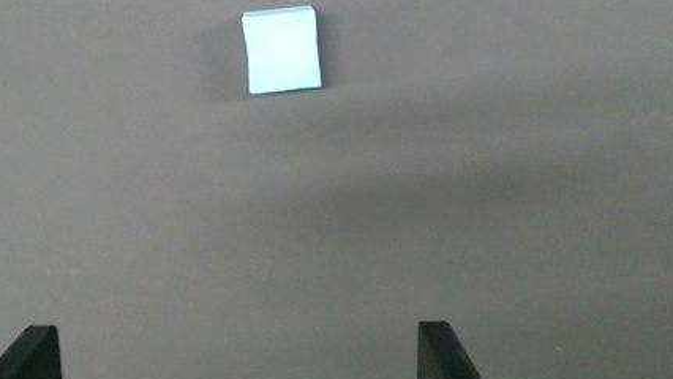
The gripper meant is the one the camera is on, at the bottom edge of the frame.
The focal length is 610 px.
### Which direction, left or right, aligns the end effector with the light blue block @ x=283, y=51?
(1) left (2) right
2

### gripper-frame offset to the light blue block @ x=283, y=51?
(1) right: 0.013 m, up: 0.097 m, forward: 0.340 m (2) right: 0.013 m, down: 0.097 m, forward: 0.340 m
1

